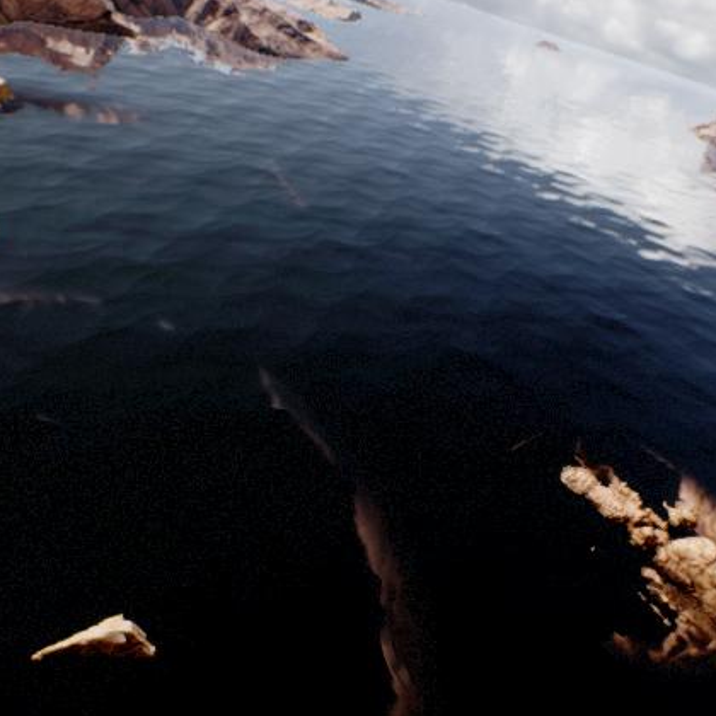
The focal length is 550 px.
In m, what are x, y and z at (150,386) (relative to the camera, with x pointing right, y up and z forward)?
(-12.76, -1.96, 36.03)

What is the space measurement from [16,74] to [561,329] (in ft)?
255

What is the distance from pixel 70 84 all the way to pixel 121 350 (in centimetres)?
6136

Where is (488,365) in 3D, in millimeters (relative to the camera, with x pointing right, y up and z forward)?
(10896, -702, 44404)

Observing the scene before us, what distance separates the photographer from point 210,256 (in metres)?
51.2

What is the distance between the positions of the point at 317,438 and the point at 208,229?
29309 millimetres

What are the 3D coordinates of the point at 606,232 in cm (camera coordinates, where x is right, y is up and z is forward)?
(3640, 1816, 7856)

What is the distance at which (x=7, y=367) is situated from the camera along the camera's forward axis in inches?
1397

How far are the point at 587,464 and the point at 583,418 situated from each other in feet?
17.7

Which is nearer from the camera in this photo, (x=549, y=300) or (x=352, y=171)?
(x=549, y=300)

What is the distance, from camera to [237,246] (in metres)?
53.7

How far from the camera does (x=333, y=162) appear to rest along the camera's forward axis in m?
79.0

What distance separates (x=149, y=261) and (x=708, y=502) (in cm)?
4708

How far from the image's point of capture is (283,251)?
54.5 meters

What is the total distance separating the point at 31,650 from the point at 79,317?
24.1 meters

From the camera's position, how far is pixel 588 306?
5732cm

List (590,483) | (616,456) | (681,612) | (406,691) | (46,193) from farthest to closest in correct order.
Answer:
(46,193) > (616,456) > (590,483) > (681,612) > (406,691)

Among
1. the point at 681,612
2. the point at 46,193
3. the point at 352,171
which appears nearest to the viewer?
the point at 681,612

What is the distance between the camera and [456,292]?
178 ft

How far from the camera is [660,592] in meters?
27.5

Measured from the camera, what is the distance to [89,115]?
7482 centimetres

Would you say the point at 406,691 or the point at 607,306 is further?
the point at 607,306

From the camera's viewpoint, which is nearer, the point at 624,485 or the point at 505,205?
the point at 624,485
